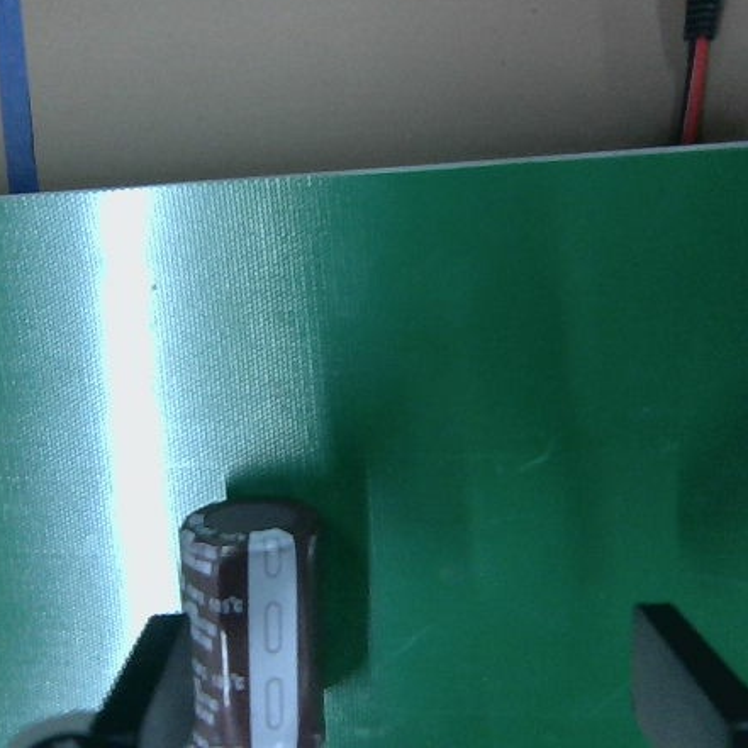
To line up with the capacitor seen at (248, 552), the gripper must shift left.
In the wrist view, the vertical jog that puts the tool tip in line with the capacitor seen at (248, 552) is 1.7 centimetres up.
